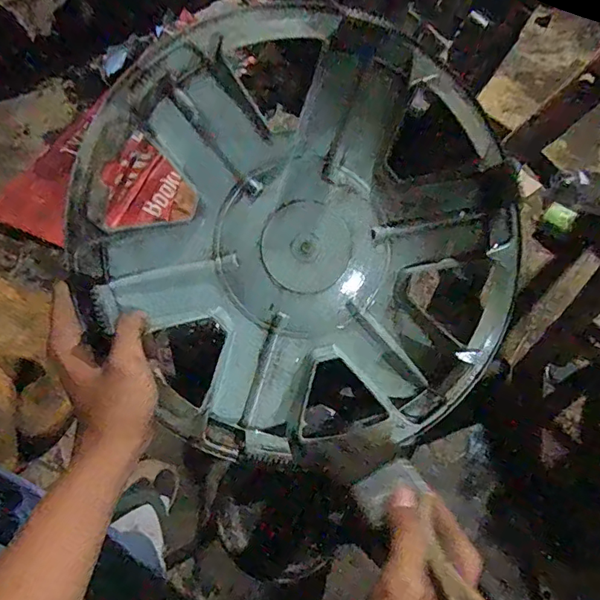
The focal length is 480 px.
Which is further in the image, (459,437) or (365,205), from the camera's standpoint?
(459,437)

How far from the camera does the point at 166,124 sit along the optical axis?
36.6cm

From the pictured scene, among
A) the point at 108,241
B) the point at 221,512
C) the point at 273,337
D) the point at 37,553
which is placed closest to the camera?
the point at 37,553

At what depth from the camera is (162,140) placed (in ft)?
1.204

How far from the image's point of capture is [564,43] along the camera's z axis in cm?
130.2

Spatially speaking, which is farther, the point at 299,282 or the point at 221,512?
the point at 221,512

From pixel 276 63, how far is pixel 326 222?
128 millimetres

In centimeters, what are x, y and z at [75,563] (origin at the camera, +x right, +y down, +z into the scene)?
(-15.2, 17.8, 31.4)

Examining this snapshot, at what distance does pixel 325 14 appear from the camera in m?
0.370

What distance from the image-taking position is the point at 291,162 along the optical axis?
39.1 centimetres

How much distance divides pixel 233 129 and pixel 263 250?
98 millimetres

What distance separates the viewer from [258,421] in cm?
39.0

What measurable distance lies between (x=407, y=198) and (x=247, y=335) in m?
0.176

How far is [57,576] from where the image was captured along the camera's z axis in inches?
12.07

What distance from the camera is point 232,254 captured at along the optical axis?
389 millimetres

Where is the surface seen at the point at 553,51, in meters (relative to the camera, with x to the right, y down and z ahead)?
(0.682, -0.668, 1.316)

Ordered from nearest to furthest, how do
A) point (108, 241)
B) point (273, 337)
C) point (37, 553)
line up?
point (37, 553)
point (108, 241)
point (273, 337)

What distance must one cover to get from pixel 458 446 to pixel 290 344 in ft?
1.748

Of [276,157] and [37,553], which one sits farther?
[276,157]

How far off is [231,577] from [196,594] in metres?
0.054

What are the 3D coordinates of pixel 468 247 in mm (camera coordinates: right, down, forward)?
(143, -44, 405)

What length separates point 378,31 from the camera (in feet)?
1.228

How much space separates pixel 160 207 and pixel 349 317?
177mm
